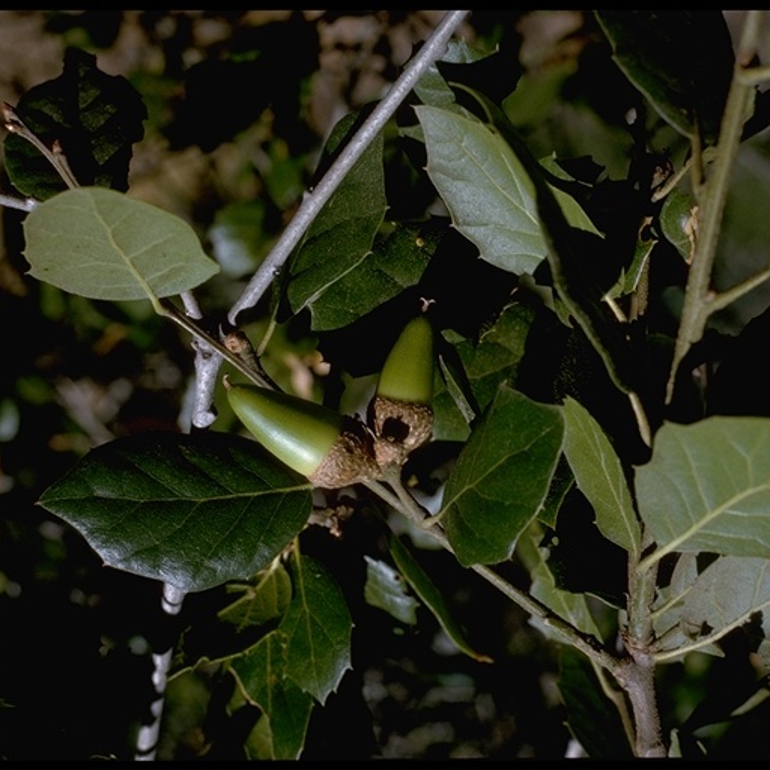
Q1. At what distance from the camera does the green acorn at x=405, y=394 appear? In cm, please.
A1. roughly 18.2 cm

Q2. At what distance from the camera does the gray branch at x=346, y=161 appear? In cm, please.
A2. roughly 17.8 cm

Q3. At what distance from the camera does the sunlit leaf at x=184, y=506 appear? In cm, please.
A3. roughly 18.0 cm

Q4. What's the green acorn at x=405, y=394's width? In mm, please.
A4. roughly 9 mm

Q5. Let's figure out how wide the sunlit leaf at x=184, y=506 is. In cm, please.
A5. roughly 2.6 cm

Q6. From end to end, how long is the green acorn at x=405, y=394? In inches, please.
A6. roughly 1.0 in

